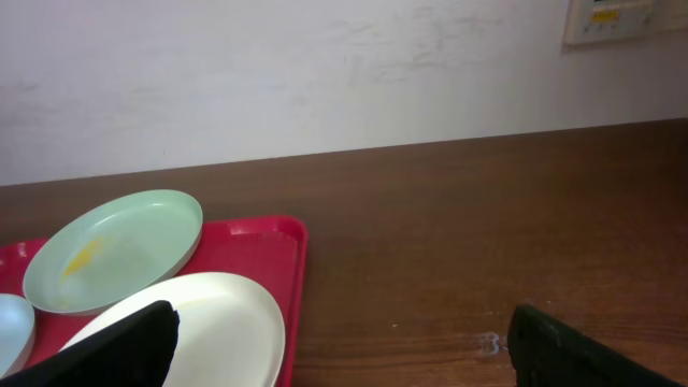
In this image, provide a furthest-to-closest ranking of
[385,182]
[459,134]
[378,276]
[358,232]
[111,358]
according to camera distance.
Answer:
1. [459,134]
2. [385,182]
3. [358,232]
4. [378,276]
5. [111,358]

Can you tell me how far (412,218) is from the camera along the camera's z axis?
0.422 m

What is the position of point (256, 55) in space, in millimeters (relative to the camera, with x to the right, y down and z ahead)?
(-134, -218, 553)

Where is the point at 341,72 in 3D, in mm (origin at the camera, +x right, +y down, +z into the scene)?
(1, -194, 565)

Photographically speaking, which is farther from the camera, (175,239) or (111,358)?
(175,239)

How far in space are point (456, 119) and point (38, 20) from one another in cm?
68.2

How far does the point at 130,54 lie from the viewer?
21.78 inches

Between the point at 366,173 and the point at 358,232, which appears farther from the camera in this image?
the point at 366,173

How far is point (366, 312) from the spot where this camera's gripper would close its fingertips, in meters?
0.225

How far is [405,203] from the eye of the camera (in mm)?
452

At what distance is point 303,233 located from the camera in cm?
39.0

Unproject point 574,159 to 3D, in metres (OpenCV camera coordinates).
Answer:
(0.341, -0.047, 0.505)

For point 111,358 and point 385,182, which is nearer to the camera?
point 111,358

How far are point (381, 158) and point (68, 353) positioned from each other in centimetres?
53.5

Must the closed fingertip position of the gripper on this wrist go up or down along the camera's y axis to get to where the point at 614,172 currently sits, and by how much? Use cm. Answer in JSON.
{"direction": "up", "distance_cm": 6.1}

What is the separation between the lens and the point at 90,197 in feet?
1.889

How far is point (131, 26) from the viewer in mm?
533

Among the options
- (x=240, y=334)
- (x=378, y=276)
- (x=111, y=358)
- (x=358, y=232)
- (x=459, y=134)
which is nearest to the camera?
(x=111, y=358)

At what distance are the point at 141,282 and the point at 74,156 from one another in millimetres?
428

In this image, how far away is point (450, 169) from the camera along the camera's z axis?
0.521m

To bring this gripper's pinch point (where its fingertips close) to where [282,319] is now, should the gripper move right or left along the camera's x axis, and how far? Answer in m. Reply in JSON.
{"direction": "left", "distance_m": 0.048}

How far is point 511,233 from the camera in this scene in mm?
377

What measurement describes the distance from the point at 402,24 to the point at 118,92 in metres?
0.480

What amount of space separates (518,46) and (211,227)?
1.729ft

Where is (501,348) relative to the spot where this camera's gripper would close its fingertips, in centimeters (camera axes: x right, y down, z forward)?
(12.2, 8.4, 16.8)

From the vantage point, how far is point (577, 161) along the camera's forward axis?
1.632ft

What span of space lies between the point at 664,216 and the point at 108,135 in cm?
81.7
